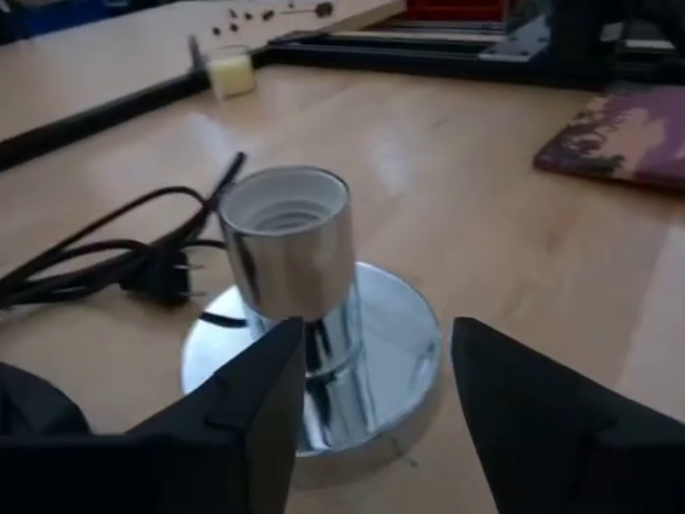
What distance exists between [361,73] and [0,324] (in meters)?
0.43

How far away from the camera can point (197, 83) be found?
537mm

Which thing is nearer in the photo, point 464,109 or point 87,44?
point 464,109

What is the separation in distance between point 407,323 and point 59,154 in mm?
392

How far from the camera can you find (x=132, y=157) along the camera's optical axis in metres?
0.40

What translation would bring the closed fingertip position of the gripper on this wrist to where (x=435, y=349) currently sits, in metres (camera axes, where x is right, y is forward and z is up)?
(0.027, 0.068, -0.015)

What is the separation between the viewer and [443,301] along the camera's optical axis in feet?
0.69

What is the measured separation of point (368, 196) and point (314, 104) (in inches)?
7.81

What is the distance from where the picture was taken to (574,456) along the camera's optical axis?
62mm

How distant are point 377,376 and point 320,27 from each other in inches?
28.92

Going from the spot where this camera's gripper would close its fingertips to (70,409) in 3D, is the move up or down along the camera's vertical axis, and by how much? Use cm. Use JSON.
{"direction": "down", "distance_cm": 3.5}

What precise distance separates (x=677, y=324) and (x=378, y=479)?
0.443 feet

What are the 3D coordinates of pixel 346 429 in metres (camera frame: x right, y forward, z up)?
(0.001, 0.154, -0.058)

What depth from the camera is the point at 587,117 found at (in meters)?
0.33

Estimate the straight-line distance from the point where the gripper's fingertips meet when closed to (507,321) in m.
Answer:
0.11

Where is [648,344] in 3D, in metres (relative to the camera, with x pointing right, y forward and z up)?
(0.119, 0.179, -0.034)

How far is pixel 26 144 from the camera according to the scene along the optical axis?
1.376ft

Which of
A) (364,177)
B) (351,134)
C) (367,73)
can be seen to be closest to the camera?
(364,177)

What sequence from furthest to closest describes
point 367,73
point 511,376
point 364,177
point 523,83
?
point 367,73 > point 523,83 > point 364,177 > point 511,376

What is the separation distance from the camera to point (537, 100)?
398 mm

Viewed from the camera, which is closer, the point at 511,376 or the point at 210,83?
the point at 511,376

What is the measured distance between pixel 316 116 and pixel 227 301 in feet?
0.83

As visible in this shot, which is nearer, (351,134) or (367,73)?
(351,134)

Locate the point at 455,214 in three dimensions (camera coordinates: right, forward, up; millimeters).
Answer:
(65, 268, 24)

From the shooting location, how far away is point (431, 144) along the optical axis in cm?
34.9

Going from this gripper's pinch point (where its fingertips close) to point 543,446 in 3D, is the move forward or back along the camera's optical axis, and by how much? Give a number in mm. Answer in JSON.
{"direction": "back", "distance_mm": 40}

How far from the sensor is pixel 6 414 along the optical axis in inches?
6.30
